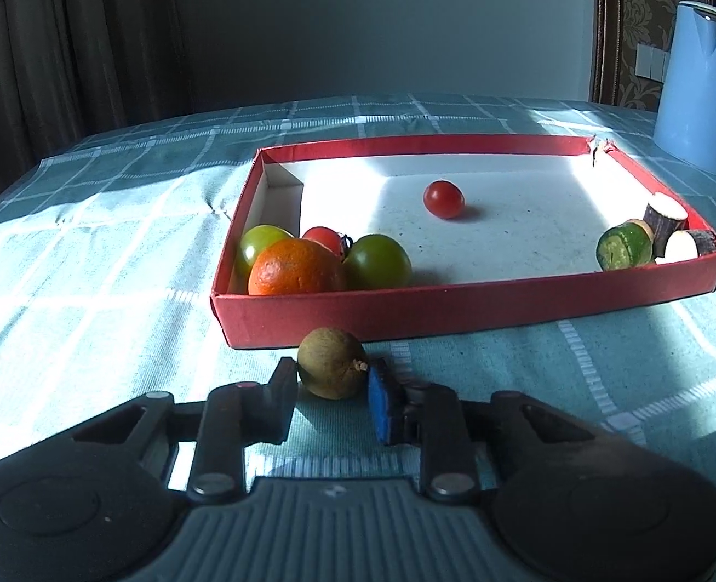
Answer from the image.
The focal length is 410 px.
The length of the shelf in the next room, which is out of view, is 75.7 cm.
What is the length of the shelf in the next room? 75.7 cm
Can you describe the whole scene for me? A black gripper is closing around a small brown round object on a table covered with a blue-green cloth with white stripes. Behind it is a shallow red box with a white inside, holding round red, orange and green produce on the left and some cut pieces on the right. Sunlight falls across the table, with a dark curtain on the left and part of a blue container on the right.
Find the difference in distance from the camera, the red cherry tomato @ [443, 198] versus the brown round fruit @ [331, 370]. Approximately 12 cm
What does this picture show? It shows a robot-style gripper around a small brown round object, in front of a red-rimmed box of colourful produce on a cloth-covered table.
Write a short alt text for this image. Black gripper at a brown round object beside a red box of produce.
